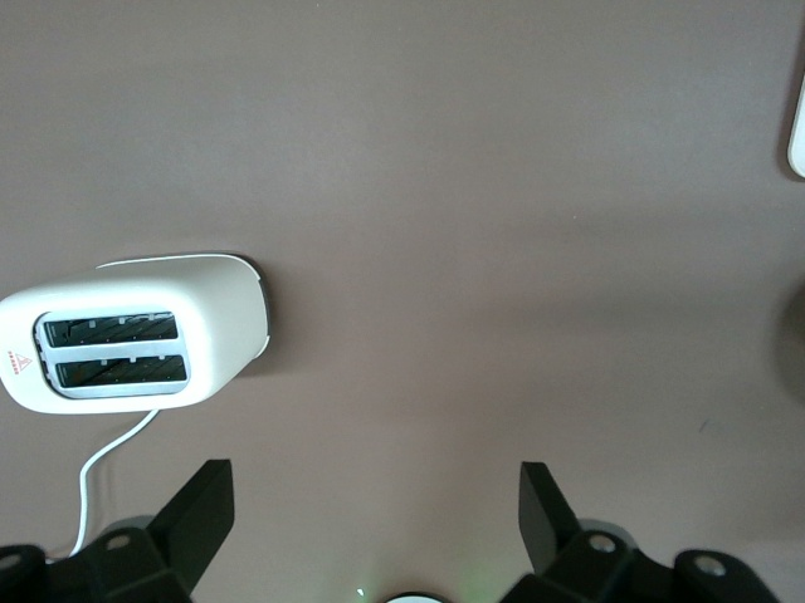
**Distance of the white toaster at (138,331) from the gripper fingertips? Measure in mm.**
about 426 millimetres

